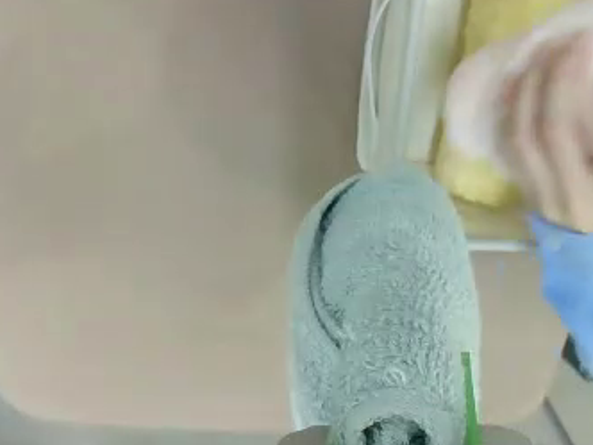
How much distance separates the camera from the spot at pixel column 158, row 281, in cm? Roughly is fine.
That's 57 centimeters.

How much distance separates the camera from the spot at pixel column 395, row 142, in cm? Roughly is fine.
That's 39 centimeters.

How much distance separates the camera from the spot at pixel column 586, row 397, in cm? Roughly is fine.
That's 193 centimeters.

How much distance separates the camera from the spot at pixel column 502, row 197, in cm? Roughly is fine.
That's 47 centimeters.

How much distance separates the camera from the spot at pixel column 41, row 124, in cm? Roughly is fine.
That's 50 centimeters.

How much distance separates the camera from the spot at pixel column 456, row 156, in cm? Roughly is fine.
That's 46 centimeters.

